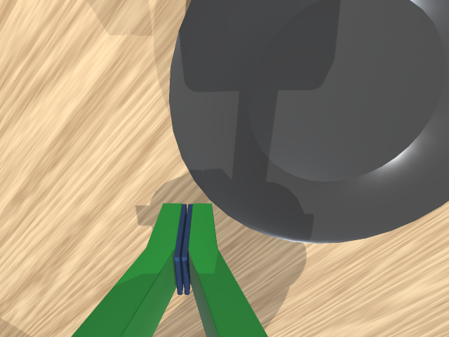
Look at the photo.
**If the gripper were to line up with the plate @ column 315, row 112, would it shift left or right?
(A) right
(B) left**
(A)

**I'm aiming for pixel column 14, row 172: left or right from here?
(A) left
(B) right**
(A)

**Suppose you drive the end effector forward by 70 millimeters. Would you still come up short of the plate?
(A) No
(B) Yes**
(A)

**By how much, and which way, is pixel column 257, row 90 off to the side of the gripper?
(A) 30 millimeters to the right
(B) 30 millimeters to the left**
(A)

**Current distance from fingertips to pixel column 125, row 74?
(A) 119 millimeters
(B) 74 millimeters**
(B)

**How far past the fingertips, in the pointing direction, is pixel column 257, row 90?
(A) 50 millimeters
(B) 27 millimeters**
(A)

